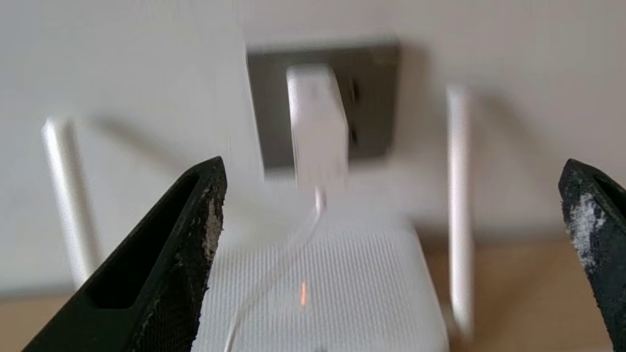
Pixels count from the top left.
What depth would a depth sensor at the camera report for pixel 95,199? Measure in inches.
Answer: Looking through the camera, pixel 95,199 is about 12.2 in away.
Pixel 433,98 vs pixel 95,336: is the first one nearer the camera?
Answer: No.
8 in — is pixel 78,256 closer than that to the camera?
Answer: No.
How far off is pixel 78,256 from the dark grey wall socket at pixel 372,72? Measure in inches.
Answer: The real-world distance between the dark grey wall socket at pixel 372,72 and pixel 78,256 is approximately 8.0 in.
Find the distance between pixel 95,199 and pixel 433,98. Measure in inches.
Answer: Between pixel 95,199 and pixel 433,98, the distance is 8.8 in.
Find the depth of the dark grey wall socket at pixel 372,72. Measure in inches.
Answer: The dark grey wall socket at pixel 372,72 lies at roughly 10.3 in from the camera.
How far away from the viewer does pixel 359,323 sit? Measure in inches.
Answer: Seen from the camera, pixel 359,323 lies at a depth of 11.4 in.
